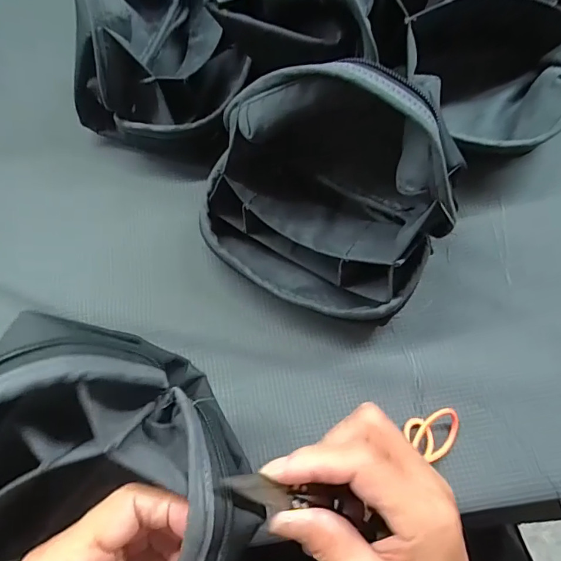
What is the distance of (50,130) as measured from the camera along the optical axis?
0.422 meters

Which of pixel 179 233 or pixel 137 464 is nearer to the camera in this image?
pixel 137 464

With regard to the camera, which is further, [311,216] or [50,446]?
[311,216]

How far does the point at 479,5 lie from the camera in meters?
0.491

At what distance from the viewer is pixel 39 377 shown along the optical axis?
175mm

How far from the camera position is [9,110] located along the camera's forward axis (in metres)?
0.434

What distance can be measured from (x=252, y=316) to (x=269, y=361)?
0.037 m

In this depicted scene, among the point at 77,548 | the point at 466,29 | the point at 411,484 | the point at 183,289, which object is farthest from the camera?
the point at 466,29

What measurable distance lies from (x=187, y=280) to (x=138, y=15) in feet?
0.790

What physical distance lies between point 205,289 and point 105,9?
0.208 meters

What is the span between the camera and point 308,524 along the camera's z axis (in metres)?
0.191

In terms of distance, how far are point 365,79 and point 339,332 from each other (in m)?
0.175

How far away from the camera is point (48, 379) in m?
0.175

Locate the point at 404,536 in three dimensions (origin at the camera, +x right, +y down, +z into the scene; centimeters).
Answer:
(4.9, 10.1, 17.8)

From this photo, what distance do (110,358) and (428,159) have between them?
189 millimetres

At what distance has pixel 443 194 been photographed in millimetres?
249

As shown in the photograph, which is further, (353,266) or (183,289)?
(183,289)

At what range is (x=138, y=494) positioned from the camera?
18.5 centimetres

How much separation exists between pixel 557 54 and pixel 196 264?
329 millimetres

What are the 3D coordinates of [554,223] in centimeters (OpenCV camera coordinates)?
(23.8, -4.9, 39.2)

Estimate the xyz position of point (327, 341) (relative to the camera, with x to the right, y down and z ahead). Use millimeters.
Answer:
(35, 45, 337)

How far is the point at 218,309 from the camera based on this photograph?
35.2 cm

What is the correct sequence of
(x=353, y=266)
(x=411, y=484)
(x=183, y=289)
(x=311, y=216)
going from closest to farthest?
(x=411, y=484)
(x=353, y=266)
(x=311, y=216)
(x=183, y=289)
